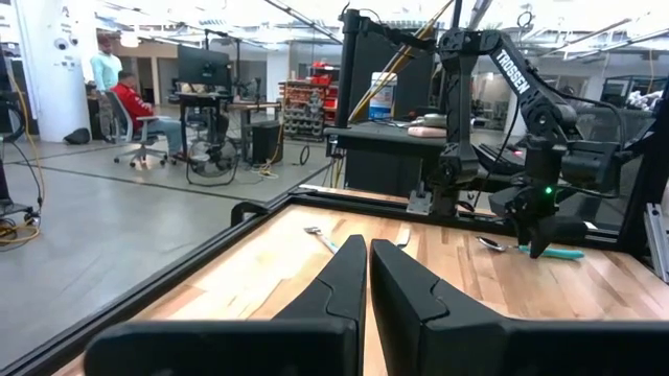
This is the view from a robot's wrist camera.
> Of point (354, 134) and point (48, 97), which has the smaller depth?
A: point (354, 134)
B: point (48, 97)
A
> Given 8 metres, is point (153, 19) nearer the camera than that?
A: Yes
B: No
A
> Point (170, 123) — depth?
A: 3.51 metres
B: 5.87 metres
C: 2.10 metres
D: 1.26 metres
A
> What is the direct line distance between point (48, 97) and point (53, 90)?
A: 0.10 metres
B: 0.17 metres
A
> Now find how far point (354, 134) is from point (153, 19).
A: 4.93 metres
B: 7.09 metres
A
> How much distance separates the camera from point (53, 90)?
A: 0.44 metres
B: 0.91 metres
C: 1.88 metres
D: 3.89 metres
D
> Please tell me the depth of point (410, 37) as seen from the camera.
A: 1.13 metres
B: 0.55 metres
A
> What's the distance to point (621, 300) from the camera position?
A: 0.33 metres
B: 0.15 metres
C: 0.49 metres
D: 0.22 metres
C
